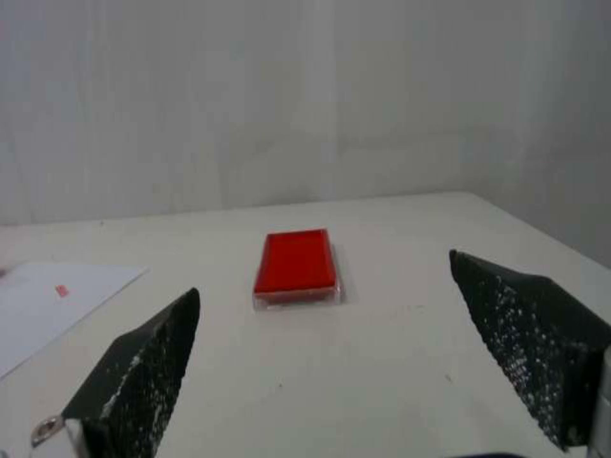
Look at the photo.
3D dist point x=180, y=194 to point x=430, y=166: 0.492 m
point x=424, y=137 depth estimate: 0.584 m
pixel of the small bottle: no small bottle in view
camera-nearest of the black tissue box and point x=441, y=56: not in this picture
